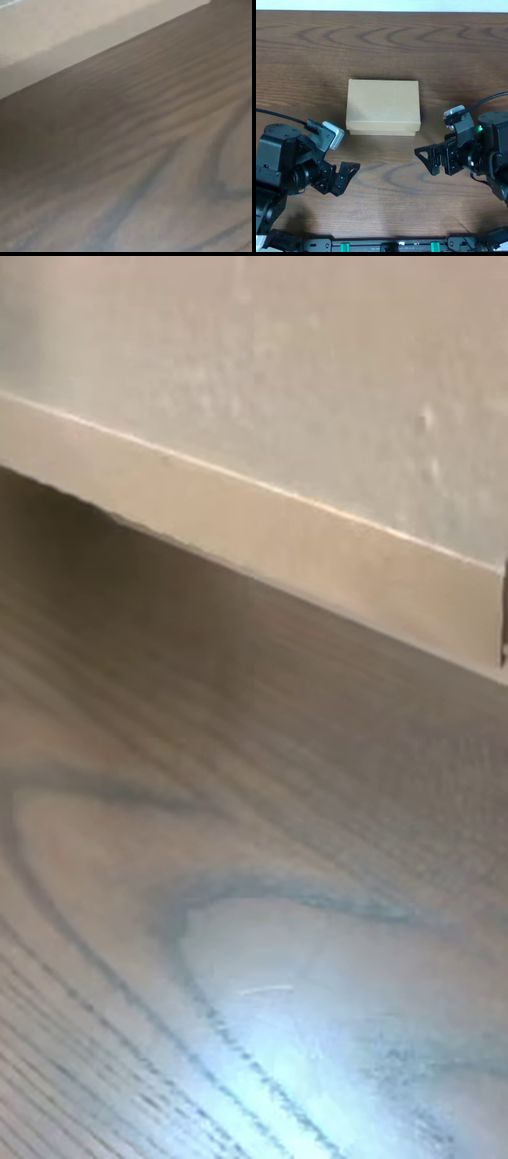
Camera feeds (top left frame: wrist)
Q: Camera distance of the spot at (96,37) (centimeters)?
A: about 29.9 centimeters
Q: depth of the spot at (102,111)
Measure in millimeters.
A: about 320 millimeters
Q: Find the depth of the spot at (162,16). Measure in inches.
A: about 13.1 inches
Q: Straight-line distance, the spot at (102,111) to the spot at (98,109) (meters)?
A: about 0.003 meters
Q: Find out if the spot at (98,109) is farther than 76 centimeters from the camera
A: no
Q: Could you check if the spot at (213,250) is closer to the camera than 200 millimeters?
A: no
